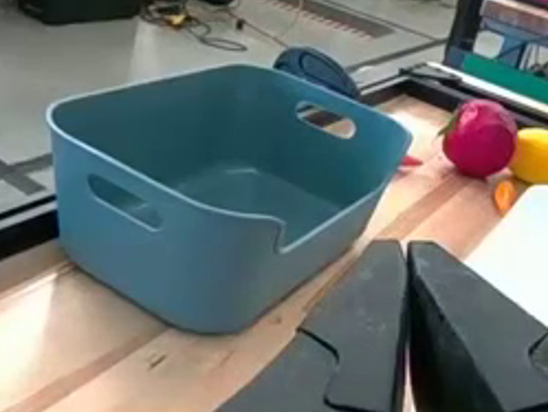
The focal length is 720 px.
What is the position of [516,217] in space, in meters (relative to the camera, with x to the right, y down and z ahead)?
(0.145, 0.007, 0.416)

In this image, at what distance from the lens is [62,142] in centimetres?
35.3

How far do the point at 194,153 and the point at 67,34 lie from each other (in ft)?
11.031

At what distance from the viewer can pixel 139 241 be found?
1.186 ft

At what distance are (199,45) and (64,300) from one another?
359.9 cm

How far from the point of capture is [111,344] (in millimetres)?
349

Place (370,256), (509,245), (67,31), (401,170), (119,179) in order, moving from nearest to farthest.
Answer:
(370,256) → (119,179) → (509,245) → (401,170) → (67,31)

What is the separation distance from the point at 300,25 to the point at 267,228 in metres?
4.414

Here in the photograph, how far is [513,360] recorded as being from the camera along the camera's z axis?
0.067 metres

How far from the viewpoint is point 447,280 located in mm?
88

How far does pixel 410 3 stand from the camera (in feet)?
16.620

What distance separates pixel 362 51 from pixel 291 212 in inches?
153.80

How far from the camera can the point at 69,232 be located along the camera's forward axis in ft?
1.266

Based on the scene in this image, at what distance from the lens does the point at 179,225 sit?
0.343m

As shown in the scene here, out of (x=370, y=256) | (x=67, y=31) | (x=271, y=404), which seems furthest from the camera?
(x=67, y=31)

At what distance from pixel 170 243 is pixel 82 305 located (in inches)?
2.24

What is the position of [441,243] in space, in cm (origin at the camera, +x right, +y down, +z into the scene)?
(12.0, 2.7, 50.5)

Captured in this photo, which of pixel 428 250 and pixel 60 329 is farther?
pixel 60 329

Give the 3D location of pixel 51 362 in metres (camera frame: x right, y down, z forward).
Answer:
(-0.097, 0.068, 0.332)

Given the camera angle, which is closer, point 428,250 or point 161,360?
point 428,250

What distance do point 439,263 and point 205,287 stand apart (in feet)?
0.884

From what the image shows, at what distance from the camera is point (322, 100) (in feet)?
1.620

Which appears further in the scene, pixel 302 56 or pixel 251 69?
pixel 302 56
